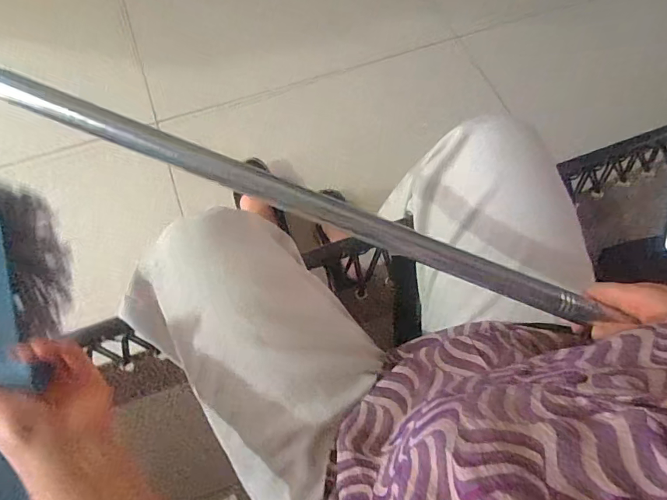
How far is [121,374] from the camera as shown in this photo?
1.718 feet

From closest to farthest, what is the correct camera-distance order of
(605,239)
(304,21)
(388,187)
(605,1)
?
(605,239), (388,187), (605,1), (304,21)

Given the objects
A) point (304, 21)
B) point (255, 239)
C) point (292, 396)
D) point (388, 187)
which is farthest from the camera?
point (304, 21)

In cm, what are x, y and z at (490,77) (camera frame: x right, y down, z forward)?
(39.9, -44.0, 112.6)

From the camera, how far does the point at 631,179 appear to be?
61.7cm

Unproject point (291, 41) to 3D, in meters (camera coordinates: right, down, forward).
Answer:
(-0.145, -0.717, 1.519)

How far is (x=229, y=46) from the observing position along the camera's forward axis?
1453 millimetres

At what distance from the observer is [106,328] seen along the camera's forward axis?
1.734ft

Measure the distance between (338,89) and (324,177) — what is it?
250 mm

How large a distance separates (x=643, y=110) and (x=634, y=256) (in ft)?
2.220

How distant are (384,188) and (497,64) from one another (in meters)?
0.468

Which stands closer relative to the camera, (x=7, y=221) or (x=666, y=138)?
(x=7, y=221)

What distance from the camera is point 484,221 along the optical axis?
0.490 metres

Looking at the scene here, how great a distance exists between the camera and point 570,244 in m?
0.493

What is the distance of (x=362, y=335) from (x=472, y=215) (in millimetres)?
182

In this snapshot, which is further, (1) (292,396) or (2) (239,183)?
(1) (292,396)

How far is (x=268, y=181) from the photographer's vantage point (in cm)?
36.8

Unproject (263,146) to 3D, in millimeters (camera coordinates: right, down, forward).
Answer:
(-156, -230, 981)

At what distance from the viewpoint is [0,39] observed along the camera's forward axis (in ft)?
4.074

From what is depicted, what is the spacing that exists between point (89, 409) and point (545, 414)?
0.336 meters

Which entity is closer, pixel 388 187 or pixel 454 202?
pixel 454 202

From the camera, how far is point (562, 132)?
3.678 feet

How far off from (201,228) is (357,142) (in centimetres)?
64.7
